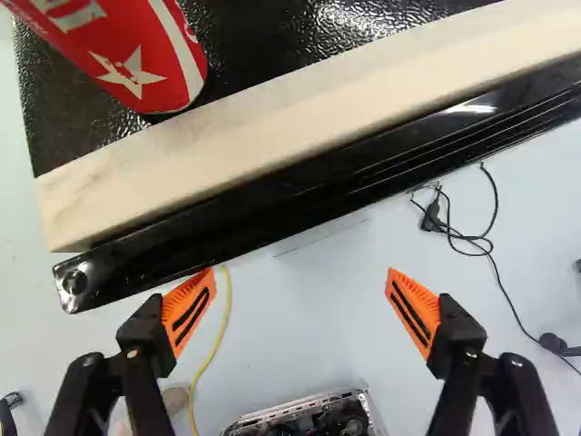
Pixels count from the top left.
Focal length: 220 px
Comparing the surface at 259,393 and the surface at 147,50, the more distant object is the surface at 259,393.
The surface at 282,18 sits 14.4 centimeters from the camera.
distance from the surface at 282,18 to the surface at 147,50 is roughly 9.7 centimeters
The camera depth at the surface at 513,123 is 15.7 centimeters.
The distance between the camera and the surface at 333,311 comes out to 89.2 centimeters.
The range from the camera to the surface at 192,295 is 14.5 centimeters.
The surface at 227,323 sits 88.4 centimeters from the camera.
